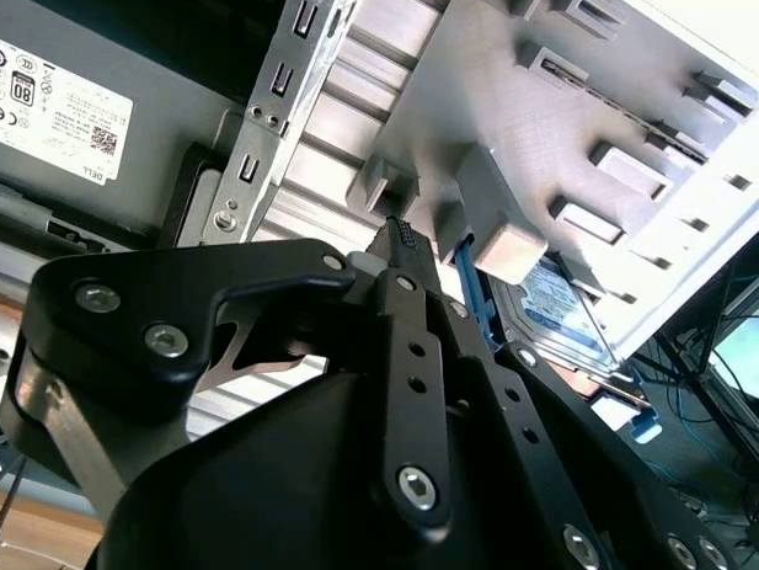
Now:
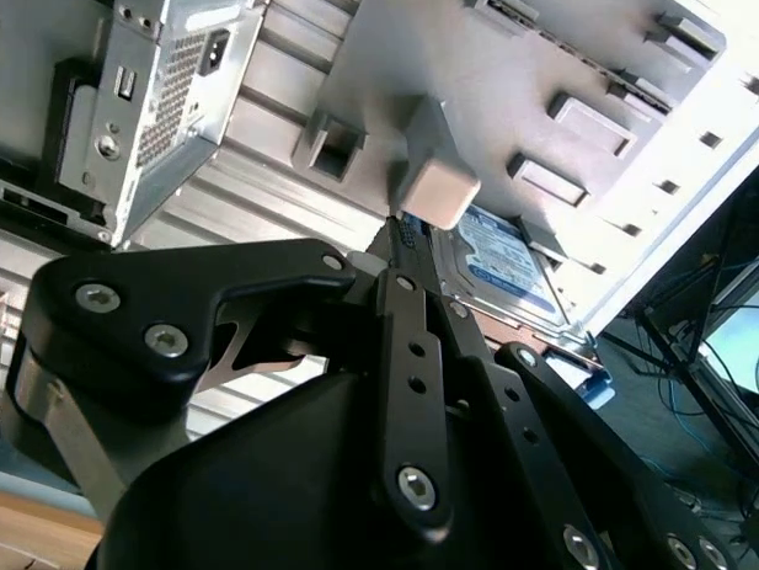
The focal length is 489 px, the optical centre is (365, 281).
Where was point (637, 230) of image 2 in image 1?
[668, 264]
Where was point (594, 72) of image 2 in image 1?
[636, 124]
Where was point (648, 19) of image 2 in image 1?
[687, 76]
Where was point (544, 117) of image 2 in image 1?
[586, 164]
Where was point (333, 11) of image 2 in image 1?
[393, 66]
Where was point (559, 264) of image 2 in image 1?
[597, 299]
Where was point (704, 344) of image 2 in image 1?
[713, 353]
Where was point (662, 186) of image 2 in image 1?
[692, 224]
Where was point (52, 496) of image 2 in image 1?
[81, 504]
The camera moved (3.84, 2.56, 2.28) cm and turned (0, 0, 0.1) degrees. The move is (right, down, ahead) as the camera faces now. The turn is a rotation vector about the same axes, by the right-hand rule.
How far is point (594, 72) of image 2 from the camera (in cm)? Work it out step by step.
Match in image 1: (636, 124)
Lens distortion: small
Without the rotation = (636, 124) rotated by (0, 0, -0.1) degrees = (636, 124)
Parallax in y = 124 − 72 = 52 px
Pixels from centre = 124 − 281 = -157 px
Depth = (focal length × move down − pixels from centre × move ahead) / parallax = (489 × 2.56 − (-157) × 2.28) / 52 = (1251.84 − (-357.96)) / 52 = 1609.8 / 52 = 31.0 cm
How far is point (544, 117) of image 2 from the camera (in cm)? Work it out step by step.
Match in image 1: (586, 164)
Lens distortion: small
Without the rotation = (586, 164) rotated by (0, 0, -0.1) degrees = (586, 164)
Parallax in y = 164 − 117 = 47 px
Pixels from centre = 164 − 281 = -117 px
Depth = (focal length × move down − pixels from centre × move ahead) / parallax = (489 × 2.56 − (-117) × 2.28) / 47 = (1251.84 − (-266.76)) / 47 = 1518.6 / 47 = 32.3 cm
